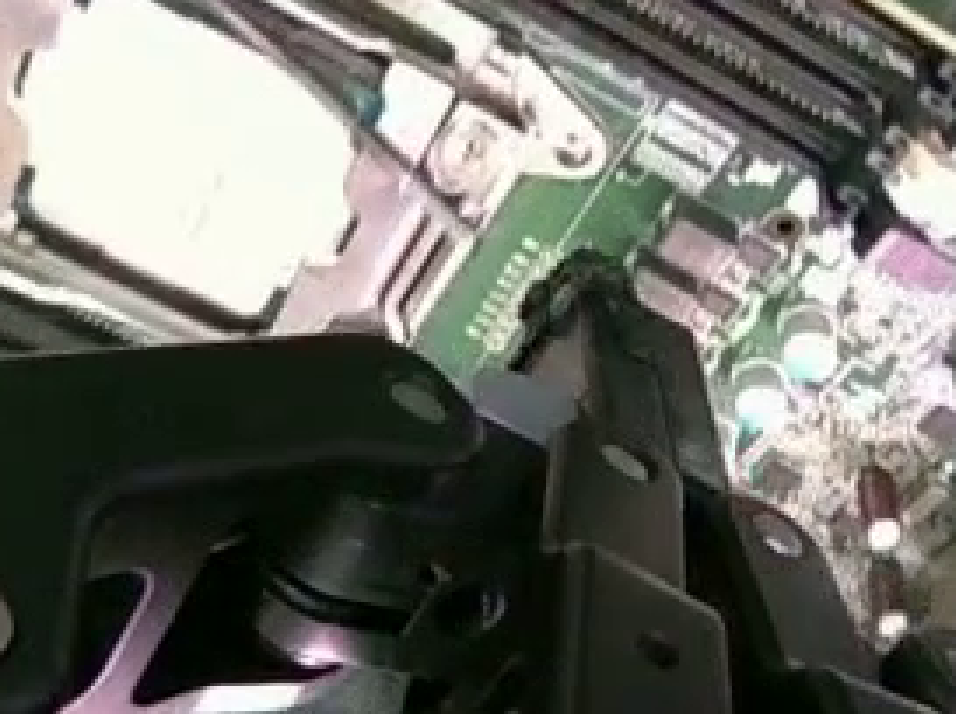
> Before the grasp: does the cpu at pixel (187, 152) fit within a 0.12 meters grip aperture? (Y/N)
Y
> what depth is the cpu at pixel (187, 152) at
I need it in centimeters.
19.7
